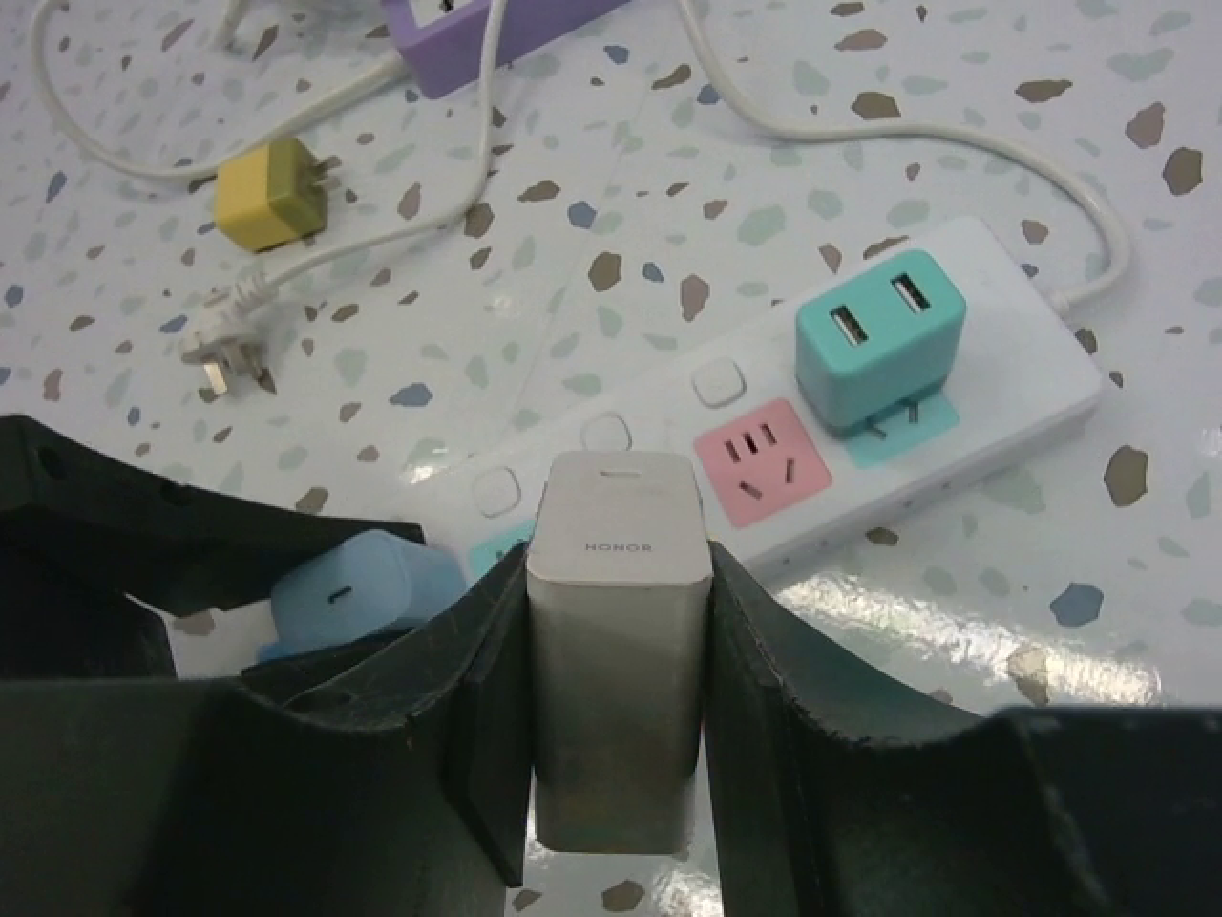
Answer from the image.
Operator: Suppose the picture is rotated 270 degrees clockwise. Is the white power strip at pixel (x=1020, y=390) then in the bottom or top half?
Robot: top
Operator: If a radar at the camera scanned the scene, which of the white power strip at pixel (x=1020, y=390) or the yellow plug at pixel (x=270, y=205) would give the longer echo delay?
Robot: the yellow plug
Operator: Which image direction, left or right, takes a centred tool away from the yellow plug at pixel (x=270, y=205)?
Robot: right
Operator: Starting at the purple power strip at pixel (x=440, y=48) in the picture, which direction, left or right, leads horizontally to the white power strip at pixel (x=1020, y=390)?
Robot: right
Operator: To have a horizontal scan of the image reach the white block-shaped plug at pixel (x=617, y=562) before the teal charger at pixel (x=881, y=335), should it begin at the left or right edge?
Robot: left
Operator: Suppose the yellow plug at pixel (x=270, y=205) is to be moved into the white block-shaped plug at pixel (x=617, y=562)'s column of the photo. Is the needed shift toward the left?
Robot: no
